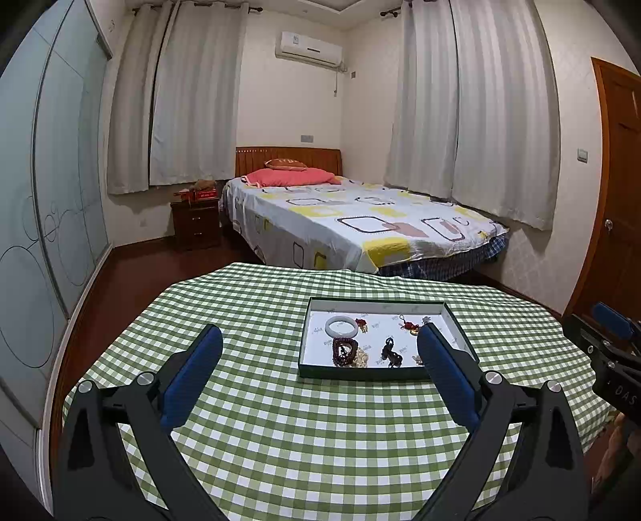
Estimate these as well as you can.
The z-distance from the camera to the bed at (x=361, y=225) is 1.0 metres.
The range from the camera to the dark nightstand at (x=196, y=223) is 2.1 metres.
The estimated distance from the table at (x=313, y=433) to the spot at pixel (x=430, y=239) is 0.9 metres.
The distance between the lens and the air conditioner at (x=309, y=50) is 2.1 metres.
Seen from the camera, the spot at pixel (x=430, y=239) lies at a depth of 1.0 metres.
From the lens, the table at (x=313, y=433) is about 0.3 metres away.
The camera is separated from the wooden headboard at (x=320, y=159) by 2.9 metres.
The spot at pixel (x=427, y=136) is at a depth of 1.8 metres.
